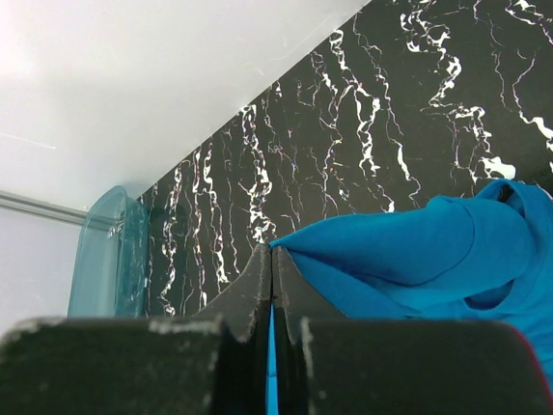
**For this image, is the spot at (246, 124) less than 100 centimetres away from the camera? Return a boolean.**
true

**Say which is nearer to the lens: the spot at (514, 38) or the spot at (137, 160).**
the spot at (514, 38)

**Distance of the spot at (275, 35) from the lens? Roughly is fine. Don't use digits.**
sixty-two centimetres

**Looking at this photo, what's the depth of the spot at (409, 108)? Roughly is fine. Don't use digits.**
forty-eight centimetres

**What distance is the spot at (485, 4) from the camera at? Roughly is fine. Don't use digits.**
forty-five centimetres

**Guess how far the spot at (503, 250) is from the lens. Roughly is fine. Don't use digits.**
twenty-nine centimetres

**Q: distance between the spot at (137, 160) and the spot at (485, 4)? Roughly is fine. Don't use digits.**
seventy centimetres

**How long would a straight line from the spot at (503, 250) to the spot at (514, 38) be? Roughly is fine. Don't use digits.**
twenty-seven centimetres

